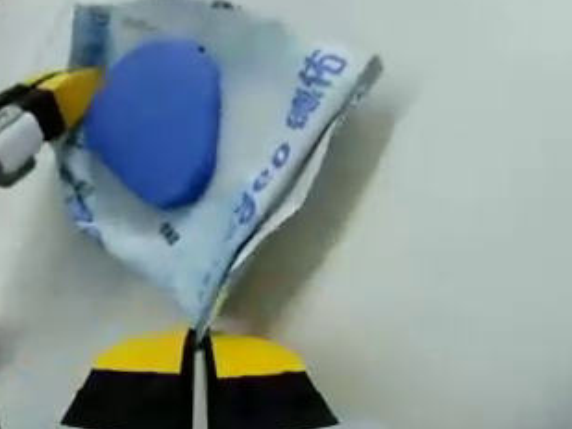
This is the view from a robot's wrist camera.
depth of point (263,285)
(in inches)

5.2 in from the camera.

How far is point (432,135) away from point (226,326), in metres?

About 0.092 m apart.

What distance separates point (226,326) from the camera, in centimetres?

Roughly 13.6 cm.

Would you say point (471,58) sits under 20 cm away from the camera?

Yes.

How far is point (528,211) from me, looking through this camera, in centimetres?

Estimated at 9.1 cm.

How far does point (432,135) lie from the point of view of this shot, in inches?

Around 4.3 in.

